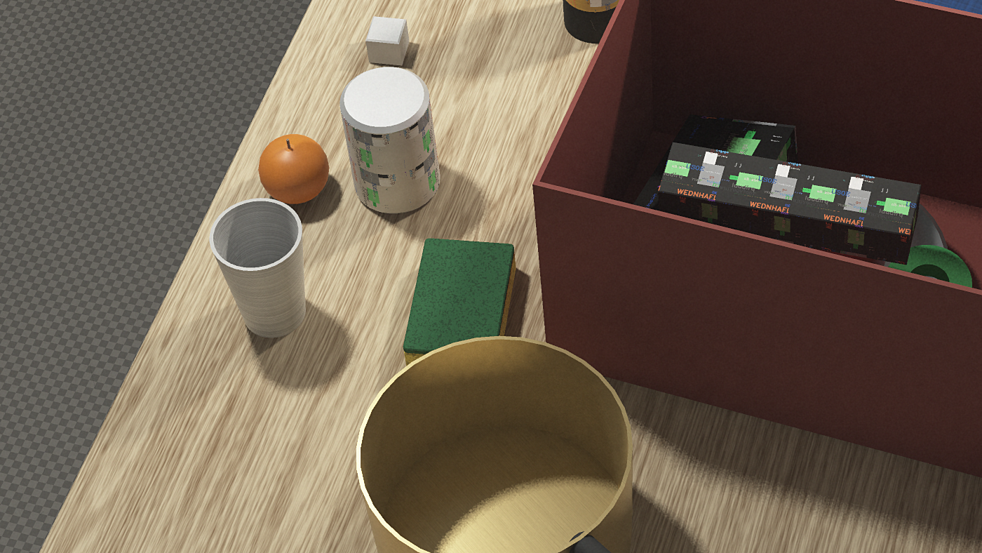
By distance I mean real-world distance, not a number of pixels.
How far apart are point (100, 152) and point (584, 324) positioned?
1482 millimetres

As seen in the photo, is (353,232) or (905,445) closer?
(905,445)

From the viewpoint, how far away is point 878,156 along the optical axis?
1.886m

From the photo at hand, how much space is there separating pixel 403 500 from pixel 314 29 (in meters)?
0.519

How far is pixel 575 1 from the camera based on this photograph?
200.6 cm

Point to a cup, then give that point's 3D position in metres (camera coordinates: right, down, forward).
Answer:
[259,245], at (-0.188, -0.025, 1.853)

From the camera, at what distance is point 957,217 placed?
1.884m

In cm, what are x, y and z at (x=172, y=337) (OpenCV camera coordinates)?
(-26.1, 5.0, 187.1)

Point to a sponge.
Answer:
(459, 294)

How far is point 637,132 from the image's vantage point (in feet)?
6.276

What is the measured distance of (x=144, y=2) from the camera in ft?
10.754

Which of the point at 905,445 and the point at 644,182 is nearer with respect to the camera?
the point at 905,445

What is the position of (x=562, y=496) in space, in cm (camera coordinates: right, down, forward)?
(5.5, 16.8, 174.5)

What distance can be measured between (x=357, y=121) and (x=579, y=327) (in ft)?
0.841

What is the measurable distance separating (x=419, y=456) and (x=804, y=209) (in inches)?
13.89

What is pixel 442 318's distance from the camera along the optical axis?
5.988ft

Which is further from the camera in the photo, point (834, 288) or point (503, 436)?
point (503, 436)

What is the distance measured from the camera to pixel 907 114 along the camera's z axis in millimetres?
1834

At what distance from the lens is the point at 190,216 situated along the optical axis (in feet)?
9.923
